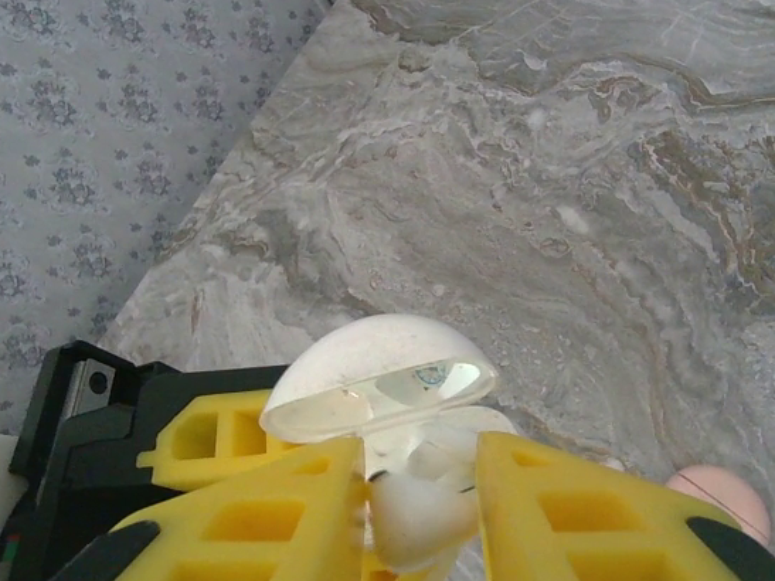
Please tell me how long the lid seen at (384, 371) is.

4.1 cm

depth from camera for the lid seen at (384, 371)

9.8 cm

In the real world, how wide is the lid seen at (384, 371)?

2.1 cm

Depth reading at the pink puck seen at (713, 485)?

27.5 cm

